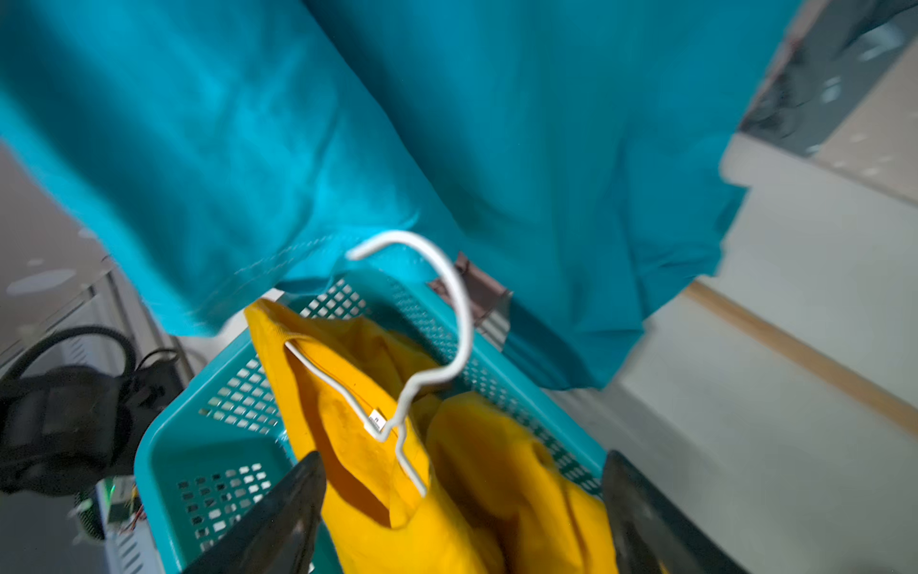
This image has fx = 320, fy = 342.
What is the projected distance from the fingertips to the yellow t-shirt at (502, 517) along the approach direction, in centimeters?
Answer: 6cm
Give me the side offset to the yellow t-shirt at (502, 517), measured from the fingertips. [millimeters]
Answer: 26mm to the right
